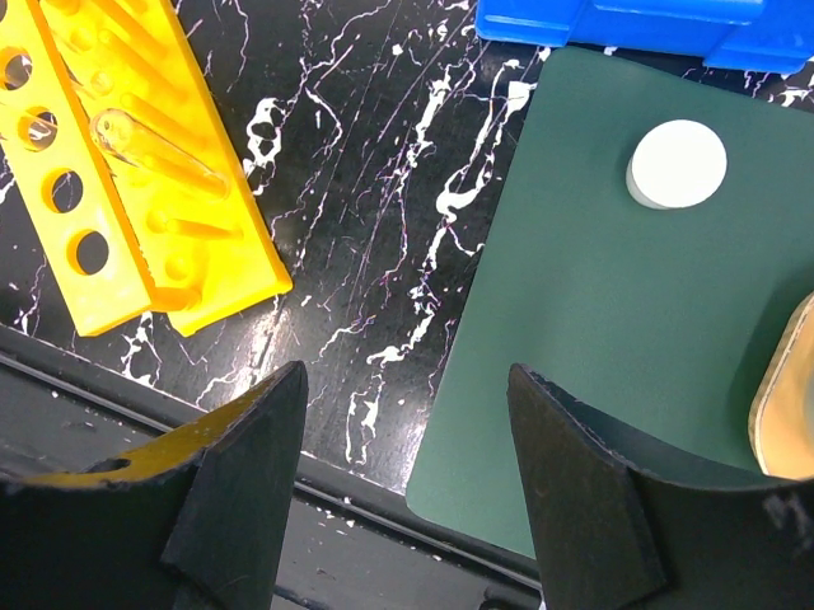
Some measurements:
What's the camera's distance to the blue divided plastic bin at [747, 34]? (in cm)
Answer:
about 26.1 cm
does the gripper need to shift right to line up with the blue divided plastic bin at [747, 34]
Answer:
yes
